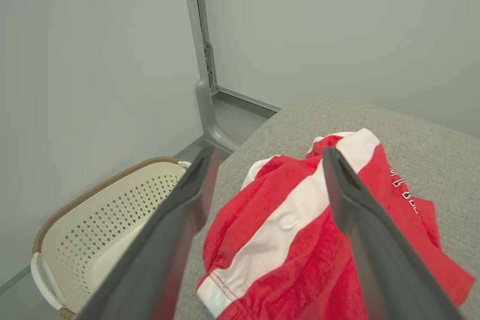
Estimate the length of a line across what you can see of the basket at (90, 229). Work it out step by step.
True size ~ 29.5 cm
Edges: (42, 294), (141, 162)
Apparent size = sqrt((141 - 42)**2 + (294 - 162)**2) = 165 px
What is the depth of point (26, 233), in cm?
46.7
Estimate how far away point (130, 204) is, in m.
0.586
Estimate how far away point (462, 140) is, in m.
0.329
